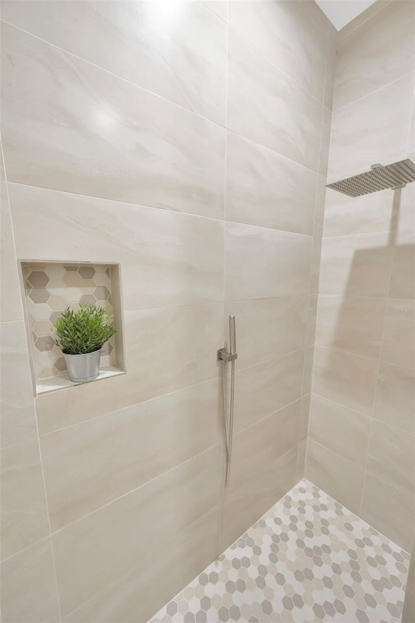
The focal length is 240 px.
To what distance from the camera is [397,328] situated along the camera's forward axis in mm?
1145

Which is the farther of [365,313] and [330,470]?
[330,470]

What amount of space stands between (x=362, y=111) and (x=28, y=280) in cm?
161

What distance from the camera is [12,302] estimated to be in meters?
0.56

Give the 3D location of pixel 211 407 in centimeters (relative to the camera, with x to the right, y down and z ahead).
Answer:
(2, 40, 101)

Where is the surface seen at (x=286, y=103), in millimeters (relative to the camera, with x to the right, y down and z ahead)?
(346, -908, 1043)

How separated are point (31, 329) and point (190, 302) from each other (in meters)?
0.48

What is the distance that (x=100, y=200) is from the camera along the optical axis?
2.15 ft

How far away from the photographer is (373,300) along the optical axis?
121 centimetres

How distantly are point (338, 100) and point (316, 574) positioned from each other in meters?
2.31

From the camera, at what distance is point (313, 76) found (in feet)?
3.71

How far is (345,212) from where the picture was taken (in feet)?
4.17

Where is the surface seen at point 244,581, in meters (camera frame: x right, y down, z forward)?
(0.17, 1.22, 1.08)

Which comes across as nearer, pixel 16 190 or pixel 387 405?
pixel 16 190

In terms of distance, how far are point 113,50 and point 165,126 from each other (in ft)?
0.64

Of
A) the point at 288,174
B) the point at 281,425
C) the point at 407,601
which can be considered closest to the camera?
the point at 407,601

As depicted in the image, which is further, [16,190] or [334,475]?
[334,475]

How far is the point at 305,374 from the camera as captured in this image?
1454 mm

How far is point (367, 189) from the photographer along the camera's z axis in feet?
3.43

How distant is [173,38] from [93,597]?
1.79m

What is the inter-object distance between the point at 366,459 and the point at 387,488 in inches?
5.7

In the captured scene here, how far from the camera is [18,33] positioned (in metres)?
0.51

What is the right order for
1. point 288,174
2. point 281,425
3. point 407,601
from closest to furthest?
point 407,601 < point 288,174 < point 281,425
